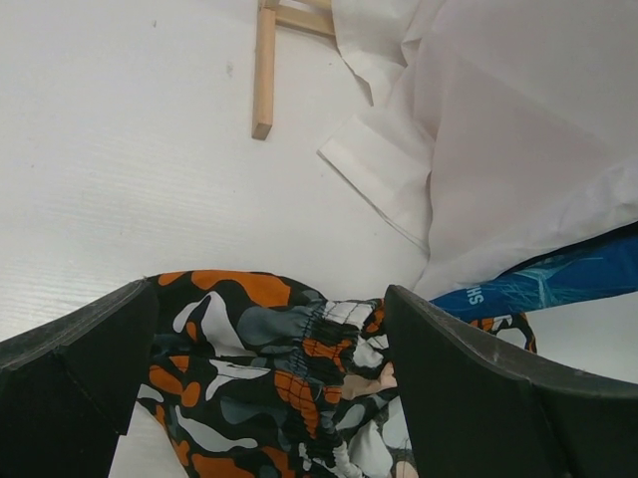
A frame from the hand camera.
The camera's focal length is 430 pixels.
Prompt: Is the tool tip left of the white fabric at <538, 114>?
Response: yep

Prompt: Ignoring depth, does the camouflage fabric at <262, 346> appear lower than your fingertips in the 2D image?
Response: yep

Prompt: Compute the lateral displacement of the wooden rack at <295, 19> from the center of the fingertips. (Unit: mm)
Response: 14 mm right

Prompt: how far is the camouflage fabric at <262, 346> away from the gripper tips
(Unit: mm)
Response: 65 mm

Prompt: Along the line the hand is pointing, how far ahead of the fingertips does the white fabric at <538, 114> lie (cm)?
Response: 15.0 cm

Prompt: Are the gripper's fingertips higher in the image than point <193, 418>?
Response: yep

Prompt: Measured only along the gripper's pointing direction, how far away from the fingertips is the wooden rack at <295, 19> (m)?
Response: 0.342 m

